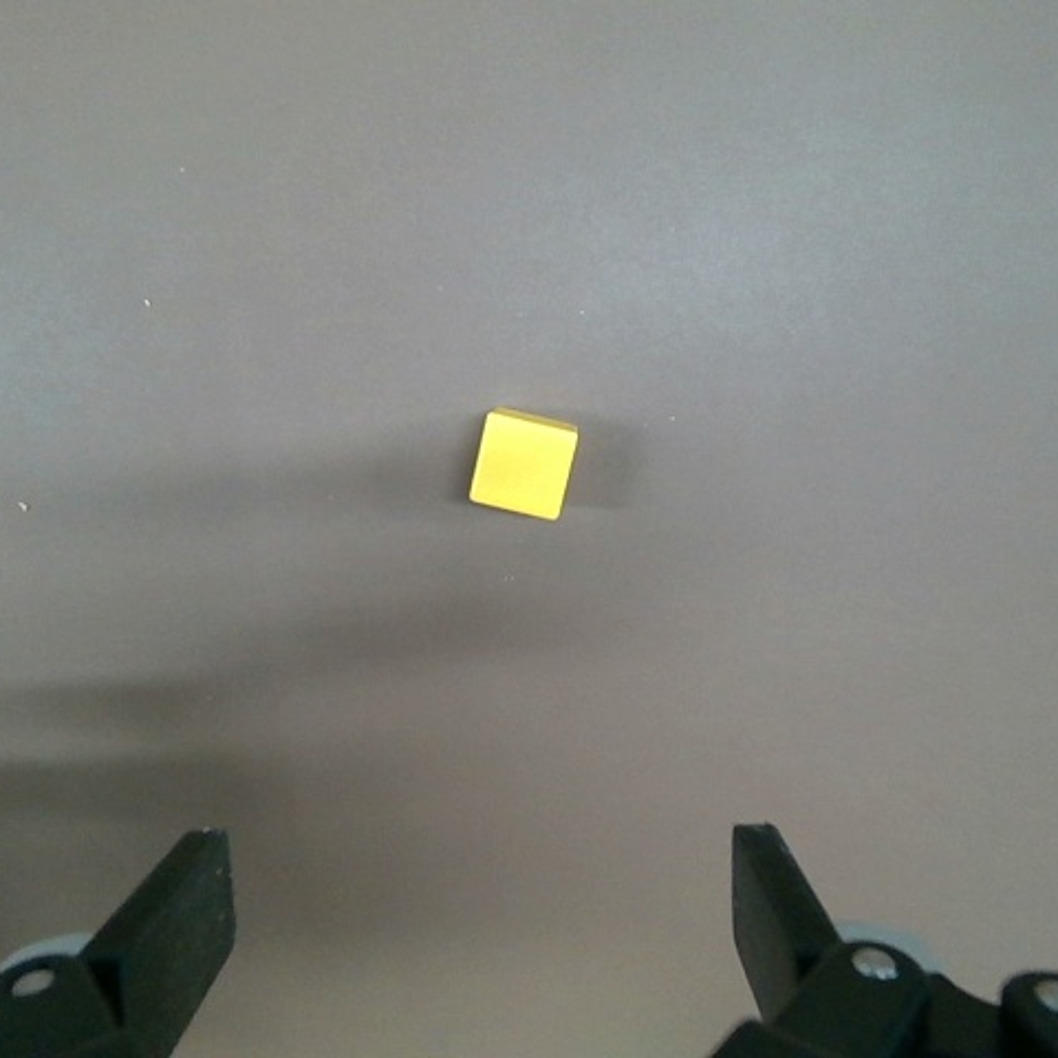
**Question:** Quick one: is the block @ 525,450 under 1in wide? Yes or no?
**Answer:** no

